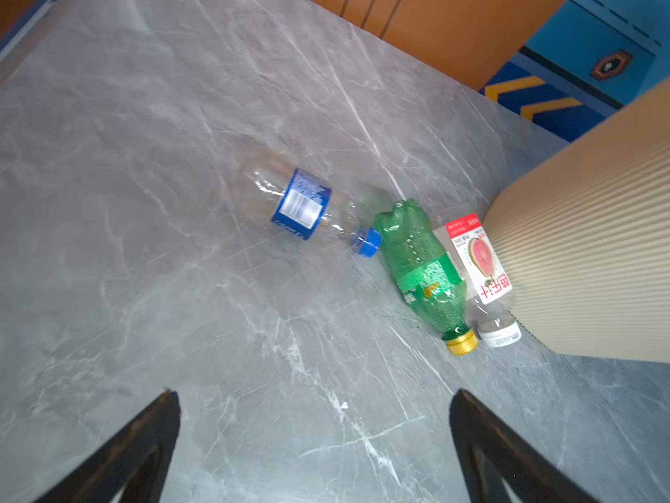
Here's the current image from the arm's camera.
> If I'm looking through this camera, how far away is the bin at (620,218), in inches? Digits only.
10.1
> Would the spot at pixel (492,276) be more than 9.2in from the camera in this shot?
yep
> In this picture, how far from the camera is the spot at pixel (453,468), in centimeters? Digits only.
30.1
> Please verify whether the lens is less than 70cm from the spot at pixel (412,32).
yep
